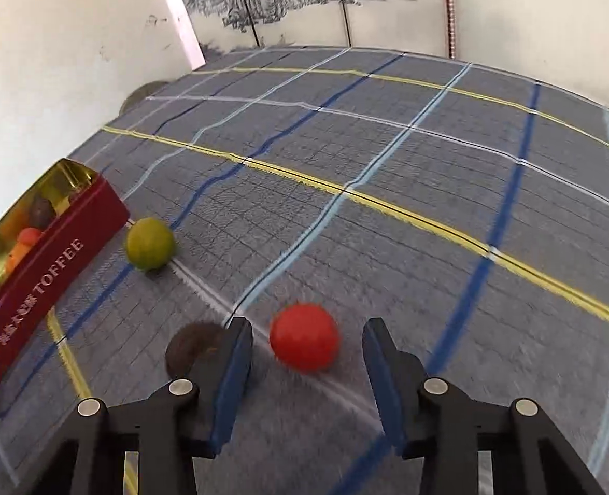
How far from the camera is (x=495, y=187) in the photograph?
191mm

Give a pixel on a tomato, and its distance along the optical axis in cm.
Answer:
(305, 337), 12.8 cm

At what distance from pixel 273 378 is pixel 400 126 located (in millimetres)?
231

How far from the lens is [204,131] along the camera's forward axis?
33.7 centimetres

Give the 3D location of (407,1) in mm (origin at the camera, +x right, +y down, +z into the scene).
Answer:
(269, -646, 623)

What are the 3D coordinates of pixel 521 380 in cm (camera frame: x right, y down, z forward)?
(9.9, 6.1, 11.2)

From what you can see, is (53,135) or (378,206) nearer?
(378,206)

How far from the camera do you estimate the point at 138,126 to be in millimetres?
423

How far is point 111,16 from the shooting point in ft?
3.539

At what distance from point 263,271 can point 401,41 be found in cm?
87.2

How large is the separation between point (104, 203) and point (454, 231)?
268 millimetres

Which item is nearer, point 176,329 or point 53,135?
point 176,329

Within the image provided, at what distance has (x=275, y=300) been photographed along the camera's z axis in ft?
0.559

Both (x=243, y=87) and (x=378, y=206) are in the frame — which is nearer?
(x=378, y=206)

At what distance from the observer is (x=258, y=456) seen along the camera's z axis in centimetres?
11.8

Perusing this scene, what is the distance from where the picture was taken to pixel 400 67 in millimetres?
364

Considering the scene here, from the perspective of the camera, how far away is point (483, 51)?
0.549m

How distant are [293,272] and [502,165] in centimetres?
17.7
